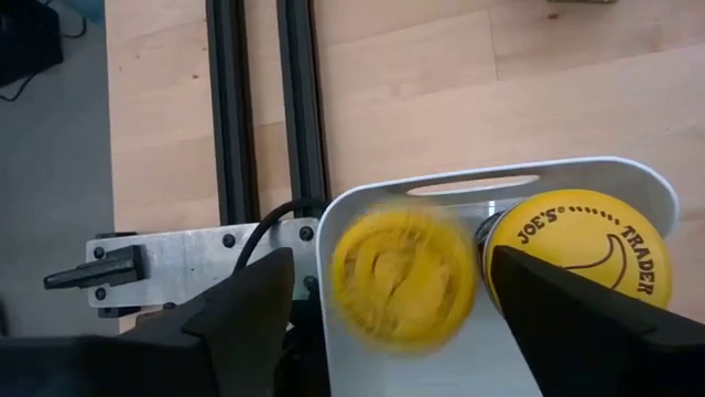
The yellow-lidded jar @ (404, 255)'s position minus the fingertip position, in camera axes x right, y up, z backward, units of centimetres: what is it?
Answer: (0.6, 0.2, -0.8)
